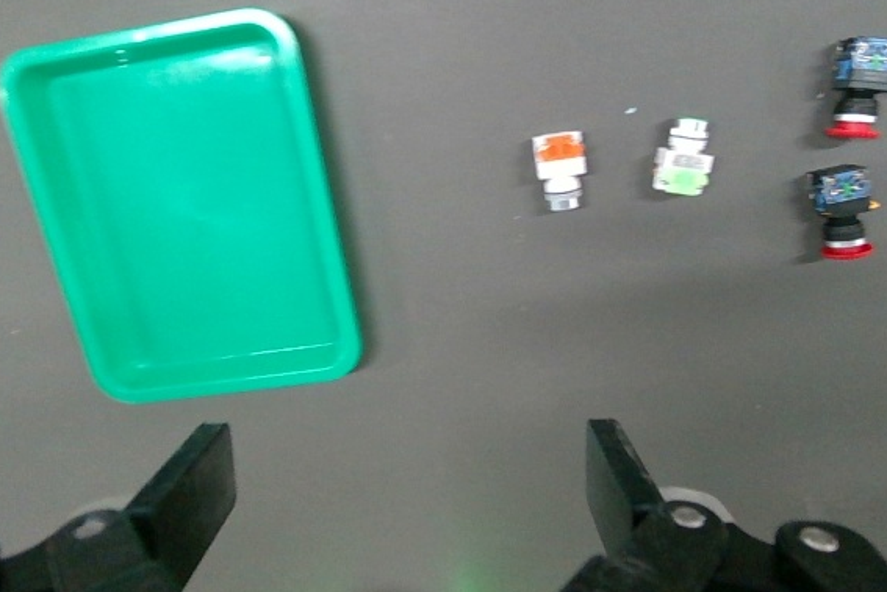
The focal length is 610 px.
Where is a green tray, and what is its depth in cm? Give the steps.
Location: (166, 138)
Edges: (138, 28), (215, 392)
Size in pixels = sqrt((215 - 138)^2 + (392 - 28)^2) = 372 px
Physical size: about 33.0 cm
Depth = focal length * physical size / size in pixels = 610 * 33.0 / 372 = 54.1 cm
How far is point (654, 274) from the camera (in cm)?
54.4
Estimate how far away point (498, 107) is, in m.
0.515
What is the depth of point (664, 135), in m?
0.513
